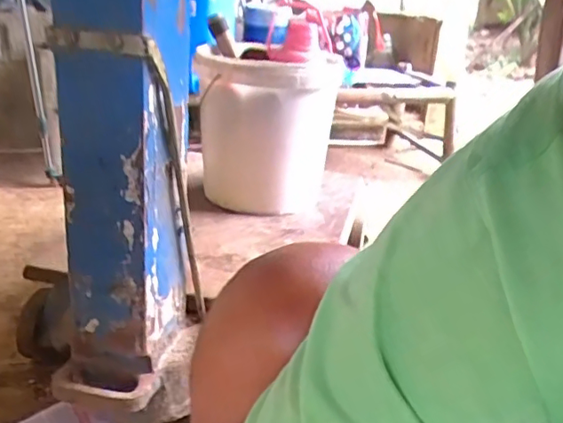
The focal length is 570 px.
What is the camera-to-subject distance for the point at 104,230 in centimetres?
69.3

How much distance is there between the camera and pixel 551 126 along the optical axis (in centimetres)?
20.7

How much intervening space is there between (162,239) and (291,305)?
1.327ft

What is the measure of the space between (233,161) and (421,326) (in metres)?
0.993

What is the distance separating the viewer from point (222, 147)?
118.5 cm

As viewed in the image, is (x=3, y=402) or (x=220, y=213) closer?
(x=3, y=402)

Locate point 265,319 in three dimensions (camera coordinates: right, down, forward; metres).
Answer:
(-0.010, 0.064, 0.342)

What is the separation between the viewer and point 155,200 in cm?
67.1

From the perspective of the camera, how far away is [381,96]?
2.324m

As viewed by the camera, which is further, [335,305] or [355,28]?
[355,28]

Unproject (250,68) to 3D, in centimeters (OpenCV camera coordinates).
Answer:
(-5.6, -26.3, 105.5)

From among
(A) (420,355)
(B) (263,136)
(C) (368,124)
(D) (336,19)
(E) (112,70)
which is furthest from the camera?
(C) (368,124)

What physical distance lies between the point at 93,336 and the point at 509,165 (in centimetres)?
63.6

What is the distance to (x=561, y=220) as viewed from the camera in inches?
7.41

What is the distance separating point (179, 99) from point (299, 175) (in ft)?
1.650

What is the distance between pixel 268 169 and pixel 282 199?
8.0 centimetres

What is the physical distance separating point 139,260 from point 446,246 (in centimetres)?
51.4

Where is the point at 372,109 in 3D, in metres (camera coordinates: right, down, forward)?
(0.460, -0.514, 2.894)

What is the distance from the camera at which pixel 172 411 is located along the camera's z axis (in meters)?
0.770

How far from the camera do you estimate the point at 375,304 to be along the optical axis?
0.758 feet

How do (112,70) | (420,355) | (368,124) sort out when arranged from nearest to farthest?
1. (420,355)
2. (112,70)
3. (368,124)

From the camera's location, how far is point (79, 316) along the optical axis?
74.1 cm

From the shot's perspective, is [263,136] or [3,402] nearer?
[3,402]
